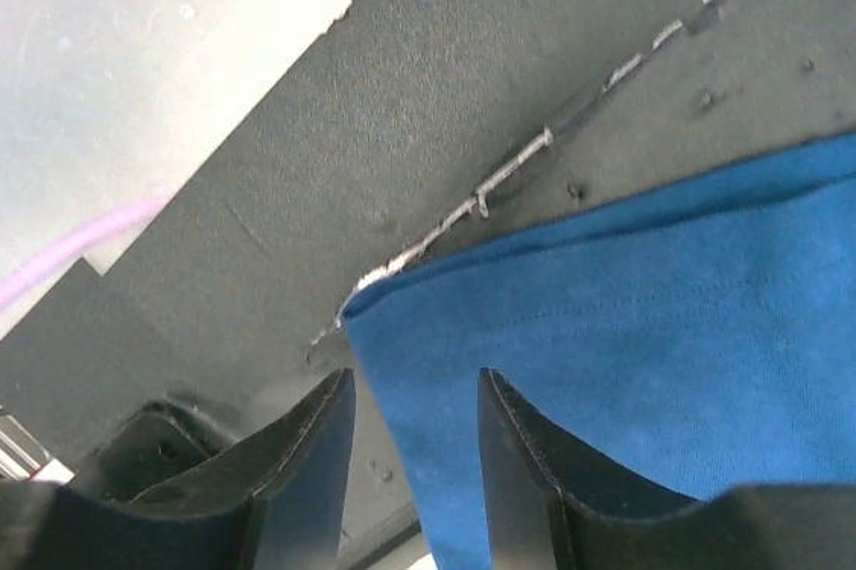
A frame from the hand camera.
Right now, the blue cloth near column 709, row 323 is 8.0 centimeters from the gripper tips.
